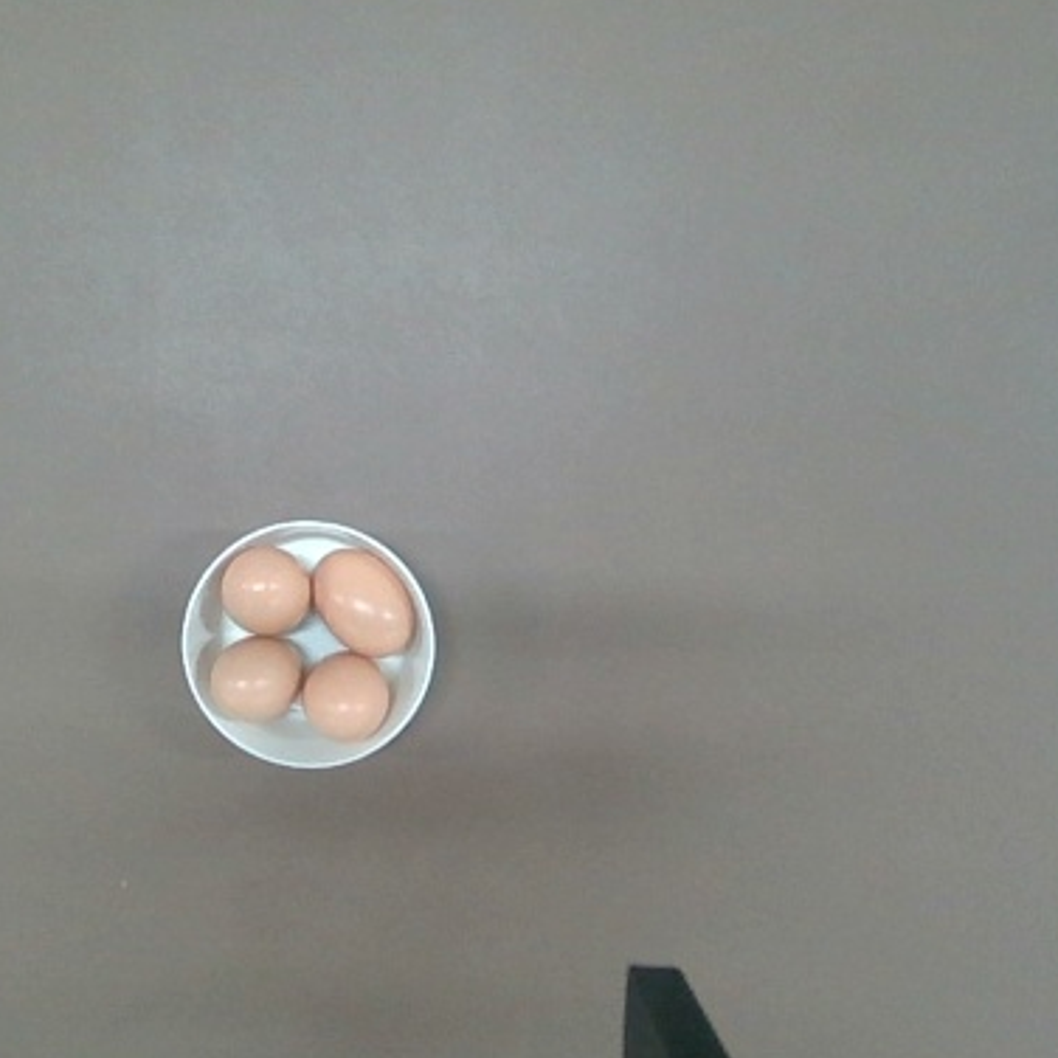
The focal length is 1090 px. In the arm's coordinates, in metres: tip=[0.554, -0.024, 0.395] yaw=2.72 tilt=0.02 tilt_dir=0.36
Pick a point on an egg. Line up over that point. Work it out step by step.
Egg: at (358, 592)
Spot straight below the gripper: (366, 626)
Error right in the picture ≈ -0.003 m
Error up in the picture ≈ 0.016 m
Picture right, in the arm's axes = (cos(yaw), sin(yaw)) = (cos(2.72), sin(2.72)) = (-0.912, 0.409)
Picture up, in the arm's axes = (-sin(yaw), cos(yaw)) = (-0.409, -0.912)
Move = error right · picture right + error up · picture up = -0.003 · (-0.912, 0.409) + 0.016 · (-0.409, -0.912) = (-0.004, -0.016) m
Goal = tip + move = (0.554, -0.024) + (-0.004, -0.016) = (0.550, -0.040) m
Length of the move = √((-0.004)² + (-0.016)²) = 0.016 m
Lined up already (within 0.02 m)? 0.016 < 0.02, so yes
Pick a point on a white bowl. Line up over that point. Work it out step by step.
White bowl: at (288, 744)
Spot straight below the gripper: (366, 626)
Error right in the picture ≈ -0.038 m
Error up in the picture ≈ -0.059 m
Picture right, in the arm's axes = (cos(yaw), sin(yaw)) = (cos(2.72), sin(2.72)) = (-0.912, 0.409)
Picture up, in the arm's axes = (-sin(yaw), cos(yaw)) = (-0.409, -0.912)
Move = error right · picture right + error up · picture up = -0.038 · (-0.912, 0.409) + (-0.059) · (-0.409, -0.912) = (0.059, 0.038) m
Goal = tip + move = (0.554, -0.024) + (0.059, 0.038) = (0.613, 0.014) m
Length of the move = √(0.059² + 0.038²) = 0.070 m
Lined up already (within 0.02 m)? 0.070 ≥ 0.02, so no
